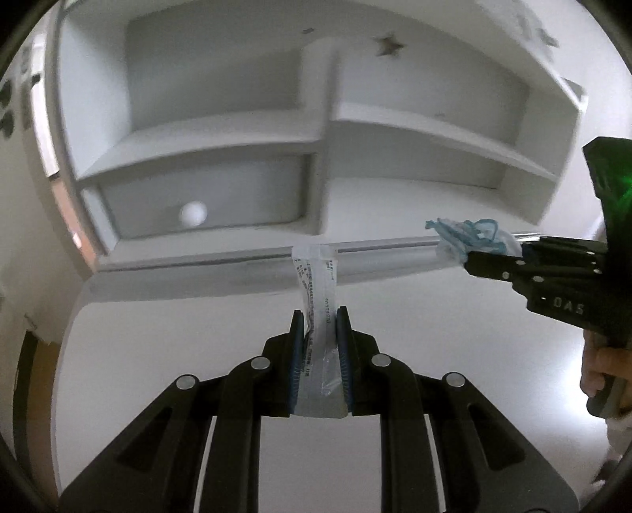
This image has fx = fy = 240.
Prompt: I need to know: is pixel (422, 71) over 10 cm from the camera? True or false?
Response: True.

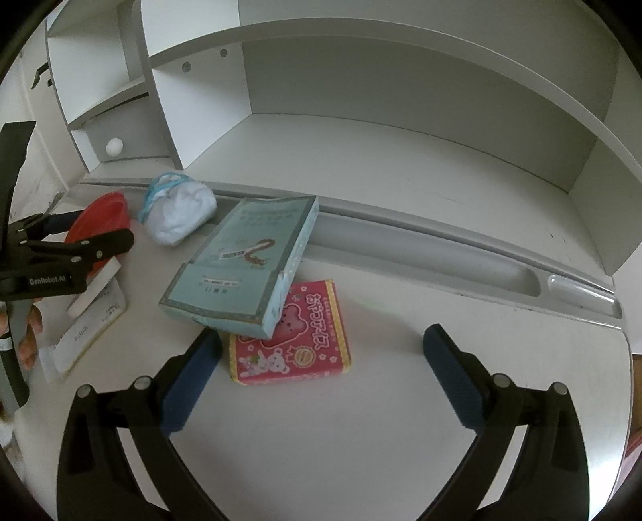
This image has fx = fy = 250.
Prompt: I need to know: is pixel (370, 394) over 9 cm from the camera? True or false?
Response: True.

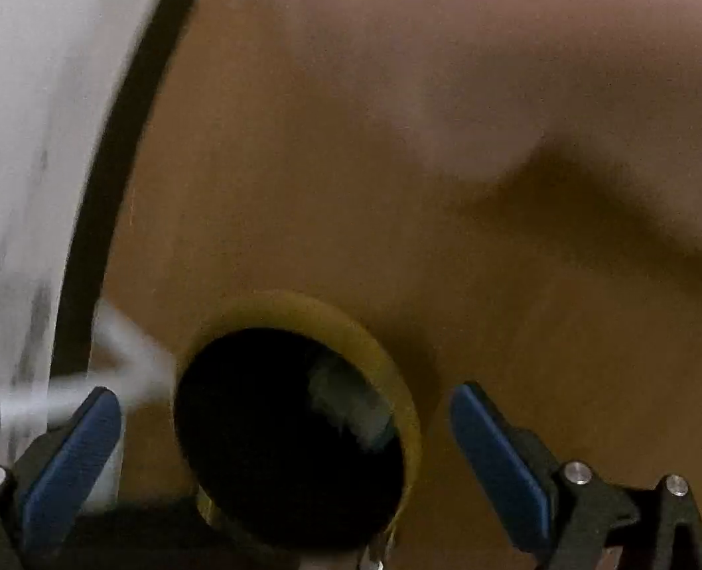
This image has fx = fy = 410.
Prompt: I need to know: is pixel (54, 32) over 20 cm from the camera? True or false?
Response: True.

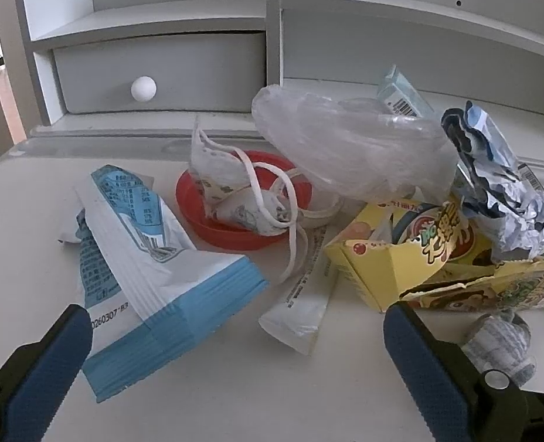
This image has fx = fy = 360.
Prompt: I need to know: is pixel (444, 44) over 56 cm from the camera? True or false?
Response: False.

